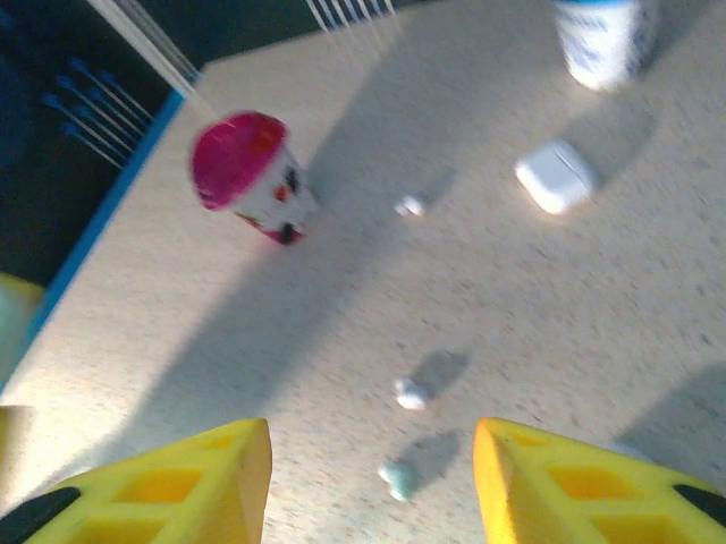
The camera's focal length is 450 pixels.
**Question:** distance from camera to the spot at x=128, y=432? In inches, please. Number only.
**Answer:** 17

**Question:** farther from camera: the spot at x=82, y=86 than the spot at x=652, y=455? (yes/no)
**Answer:** Yes

**Question:** So how far away from us is the spot at x=263, y=35 in this picture? In inches, please. Number only.
**Answer:** 27

**Question:** For the spot at x=598, y=282 and the spot at x=150, y=364, which is farther from the camera?
**Answer:** spot at x=150, y=364

**Question:** Could you work out the distance between the spot at x=528, y=129 and the spot at x=128, y=432? In inches, please. Number only.
**Answer:** 18

**Question:** Estimate the distance from the camera to the spot at x=528, y=129. In inches, please. Number only.
**Answer:** 15

**Question:** Estimate the distance that separates the spot at x=82, y=86 and the spot at x=263, y=35. In inches, please. Number only.
**Answer:** 12

